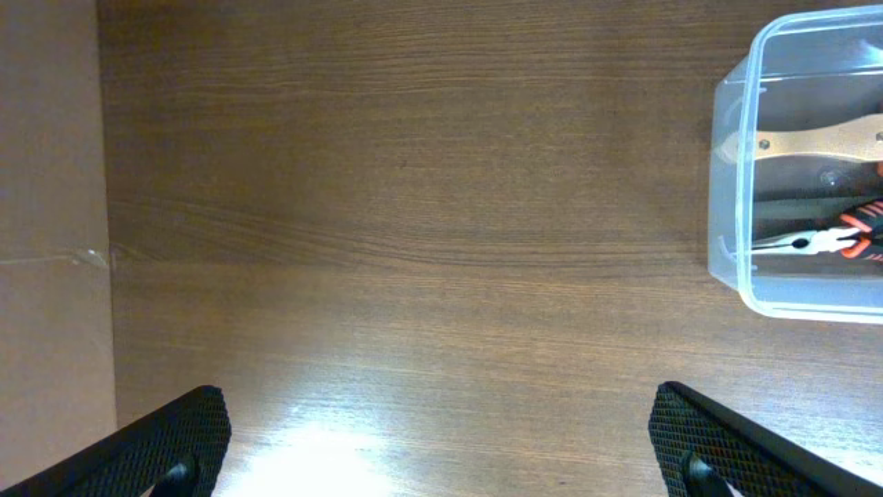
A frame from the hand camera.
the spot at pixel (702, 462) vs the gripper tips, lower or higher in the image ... lower
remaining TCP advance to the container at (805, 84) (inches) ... 11.9
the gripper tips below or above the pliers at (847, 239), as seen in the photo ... below
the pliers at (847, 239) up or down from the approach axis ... down
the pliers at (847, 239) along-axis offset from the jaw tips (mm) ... 237
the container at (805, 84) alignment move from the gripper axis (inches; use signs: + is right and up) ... 11.2, 1.4
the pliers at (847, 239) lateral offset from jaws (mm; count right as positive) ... 307
